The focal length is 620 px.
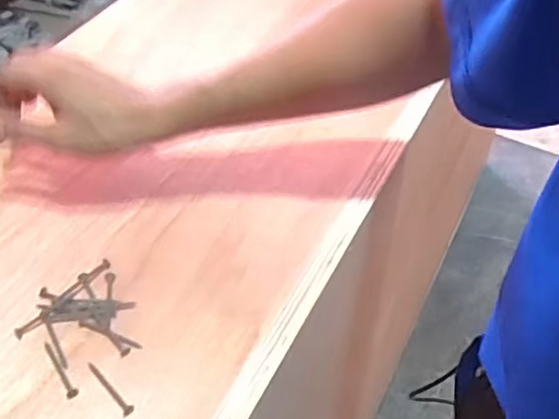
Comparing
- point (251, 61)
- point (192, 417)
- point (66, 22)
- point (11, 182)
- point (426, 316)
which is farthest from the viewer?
point (66, 22)

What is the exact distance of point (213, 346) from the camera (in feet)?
1.409

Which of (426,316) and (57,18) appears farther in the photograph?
(57,18)

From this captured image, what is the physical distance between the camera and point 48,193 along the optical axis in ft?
1.735

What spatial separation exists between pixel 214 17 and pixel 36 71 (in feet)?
1.086

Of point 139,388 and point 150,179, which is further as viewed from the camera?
point 150,179

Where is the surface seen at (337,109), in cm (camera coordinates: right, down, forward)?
(4.4, -7.6, 46.8)

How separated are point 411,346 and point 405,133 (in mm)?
884

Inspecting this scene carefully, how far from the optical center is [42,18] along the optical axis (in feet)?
6.744

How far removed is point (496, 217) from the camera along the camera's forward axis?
1.668 m

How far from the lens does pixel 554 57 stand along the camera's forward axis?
314 mm

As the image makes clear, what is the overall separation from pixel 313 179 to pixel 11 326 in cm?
26.9

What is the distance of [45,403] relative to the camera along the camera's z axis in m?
0.397

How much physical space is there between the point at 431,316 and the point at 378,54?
3.524 feet

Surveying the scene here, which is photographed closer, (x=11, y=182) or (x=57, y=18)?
(x=11, y=182)

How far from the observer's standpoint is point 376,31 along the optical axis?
1.347 feet

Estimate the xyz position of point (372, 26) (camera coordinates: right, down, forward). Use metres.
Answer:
(0.061, -0.120, 0.408)

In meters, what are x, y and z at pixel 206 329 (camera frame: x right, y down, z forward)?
(-0.052, 0.085, 0.439)

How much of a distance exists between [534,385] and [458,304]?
1.259 meters

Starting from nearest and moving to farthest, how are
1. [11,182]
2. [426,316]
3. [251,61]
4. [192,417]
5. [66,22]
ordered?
[192,417] < [251,61] < [11,182] < [426,316] < [66,22]

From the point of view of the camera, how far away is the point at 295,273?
0.469 metres

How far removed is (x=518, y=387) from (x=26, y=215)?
39.0 centimetres

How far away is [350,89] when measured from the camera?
448mm
